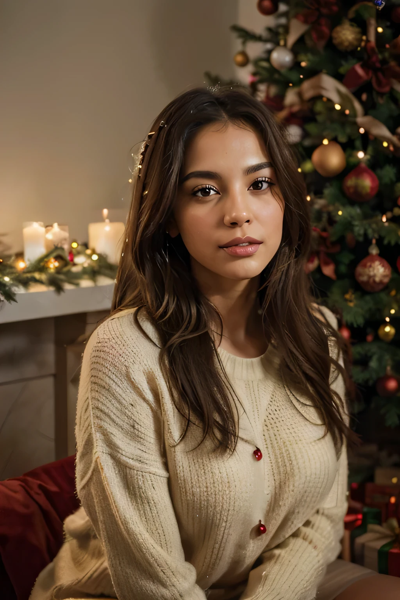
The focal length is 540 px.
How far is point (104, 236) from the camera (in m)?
2.50
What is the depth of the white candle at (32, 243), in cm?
227.5
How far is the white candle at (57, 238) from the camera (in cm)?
241.4
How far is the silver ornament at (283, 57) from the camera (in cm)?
202.0
